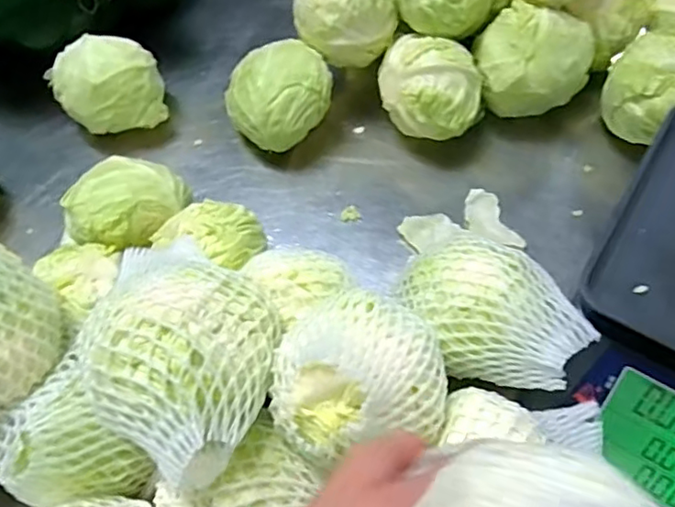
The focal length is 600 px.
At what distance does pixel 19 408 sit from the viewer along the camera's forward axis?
43.0 cm

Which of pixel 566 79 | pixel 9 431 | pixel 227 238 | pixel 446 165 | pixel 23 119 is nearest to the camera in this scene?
pixel 9 431

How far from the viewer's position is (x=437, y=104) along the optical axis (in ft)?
2.027

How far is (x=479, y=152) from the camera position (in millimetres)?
696

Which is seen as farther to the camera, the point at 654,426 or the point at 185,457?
the point at 654,426

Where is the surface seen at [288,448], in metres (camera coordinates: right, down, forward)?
(-0.035, 0.139, 0.426)

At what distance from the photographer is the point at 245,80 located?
659 millimetres

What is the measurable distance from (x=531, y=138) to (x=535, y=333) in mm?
316

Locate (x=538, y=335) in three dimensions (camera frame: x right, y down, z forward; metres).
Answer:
(0.156, 0.063, 0.457)

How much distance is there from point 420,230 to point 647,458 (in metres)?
0.294

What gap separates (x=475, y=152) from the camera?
695mm

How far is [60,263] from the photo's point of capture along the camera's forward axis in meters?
0.543

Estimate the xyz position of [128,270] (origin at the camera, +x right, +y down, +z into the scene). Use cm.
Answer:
(-16.2, 1.3, 46.8)

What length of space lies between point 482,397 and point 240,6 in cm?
67.2

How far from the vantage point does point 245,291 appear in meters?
0.440

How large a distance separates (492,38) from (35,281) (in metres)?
0.502

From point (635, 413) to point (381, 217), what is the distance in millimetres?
315

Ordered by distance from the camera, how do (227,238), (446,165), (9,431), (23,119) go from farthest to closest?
(23,119) > (446,165) > (227,238) > (9,431)

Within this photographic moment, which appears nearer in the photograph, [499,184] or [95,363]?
[95,363]

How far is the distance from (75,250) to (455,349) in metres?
0.356

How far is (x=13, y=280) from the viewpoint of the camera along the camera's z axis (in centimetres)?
43.7

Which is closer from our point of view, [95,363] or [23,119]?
[95,363]

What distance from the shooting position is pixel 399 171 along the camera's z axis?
683 millimetres
